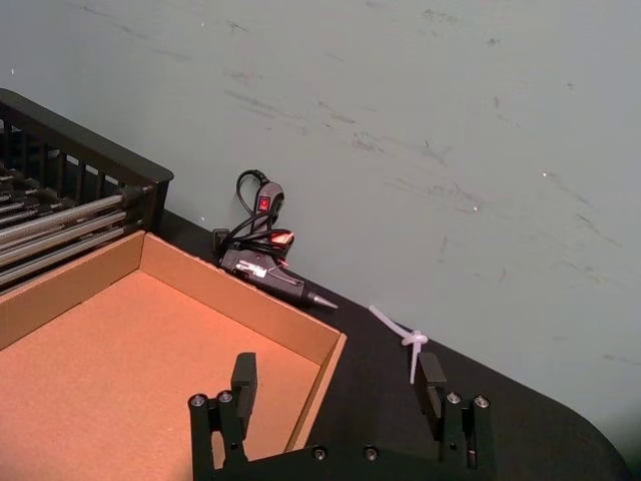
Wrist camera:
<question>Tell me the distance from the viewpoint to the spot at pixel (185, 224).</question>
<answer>18.2 inches</answer>
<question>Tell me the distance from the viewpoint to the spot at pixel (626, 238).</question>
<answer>13.5 inches</answer>
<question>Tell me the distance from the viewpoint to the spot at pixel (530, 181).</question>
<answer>13.7 inches</answer>
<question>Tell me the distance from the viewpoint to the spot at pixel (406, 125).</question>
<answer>14.2 inches</answer>
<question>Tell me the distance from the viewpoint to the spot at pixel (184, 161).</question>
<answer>17.6 inches</answer>
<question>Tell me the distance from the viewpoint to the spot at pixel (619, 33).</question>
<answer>11.5 inches</answer>
